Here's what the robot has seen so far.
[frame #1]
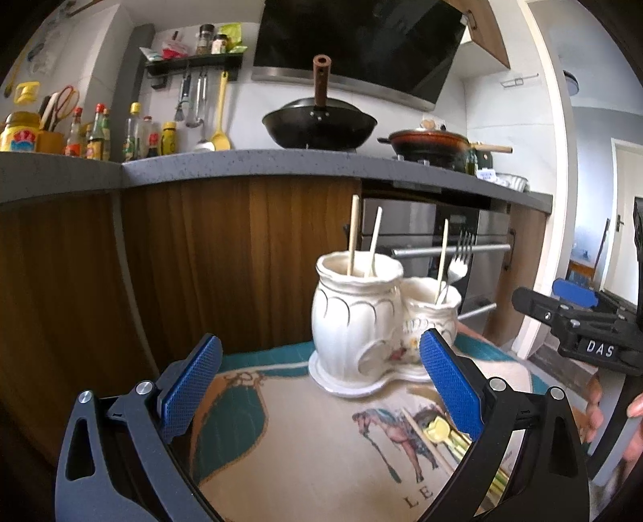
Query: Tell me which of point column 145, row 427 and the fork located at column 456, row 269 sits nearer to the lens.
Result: Point column 145, row 427.
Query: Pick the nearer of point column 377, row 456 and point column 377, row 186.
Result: Point column 377, row 456.
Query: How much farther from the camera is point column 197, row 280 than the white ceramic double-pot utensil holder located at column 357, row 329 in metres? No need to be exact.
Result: About 0.20m.
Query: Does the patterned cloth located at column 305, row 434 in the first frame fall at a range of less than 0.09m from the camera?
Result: Nope.
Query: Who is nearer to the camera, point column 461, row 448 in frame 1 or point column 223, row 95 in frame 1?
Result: Point column 461, row 448 in frame 1.
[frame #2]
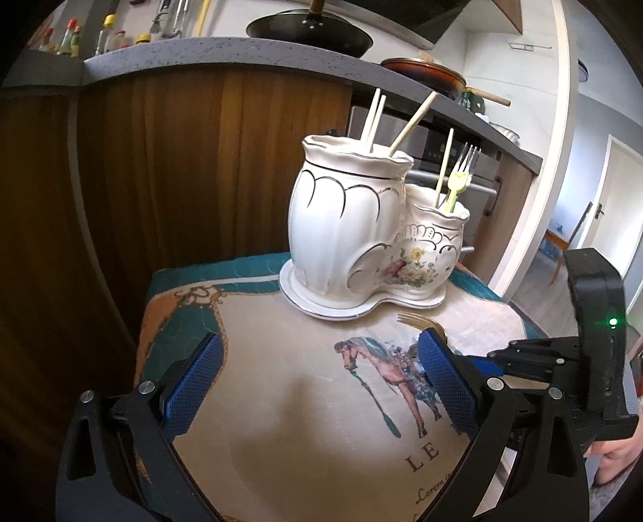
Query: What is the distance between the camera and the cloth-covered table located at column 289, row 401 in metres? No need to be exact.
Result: About 0.15m.
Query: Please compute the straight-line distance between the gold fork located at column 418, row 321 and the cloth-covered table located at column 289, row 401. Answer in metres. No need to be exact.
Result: About 0.16m.
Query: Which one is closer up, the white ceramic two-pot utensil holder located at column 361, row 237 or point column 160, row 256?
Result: The white ceramic two-pot utensil holder located at column 361, row 237.
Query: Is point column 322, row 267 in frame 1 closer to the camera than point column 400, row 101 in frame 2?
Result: Yep.
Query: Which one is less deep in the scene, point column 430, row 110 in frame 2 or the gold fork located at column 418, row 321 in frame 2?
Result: The gold fork located at column 418, row 321 in frame 2.
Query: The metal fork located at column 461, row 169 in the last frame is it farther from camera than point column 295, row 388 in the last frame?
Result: Yep.
